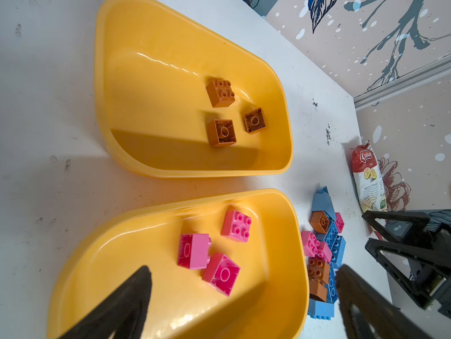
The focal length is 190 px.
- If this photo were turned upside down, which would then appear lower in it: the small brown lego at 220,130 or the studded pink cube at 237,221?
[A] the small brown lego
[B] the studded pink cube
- [A] the small brown lego
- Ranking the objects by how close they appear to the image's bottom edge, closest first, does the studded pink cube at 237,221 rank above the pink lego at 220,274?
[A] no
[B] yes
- [A] no
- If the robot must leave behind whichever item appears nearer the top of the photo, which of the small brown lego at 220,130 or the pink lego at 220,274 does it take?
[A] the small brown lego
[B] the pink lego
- [B] the pink lego
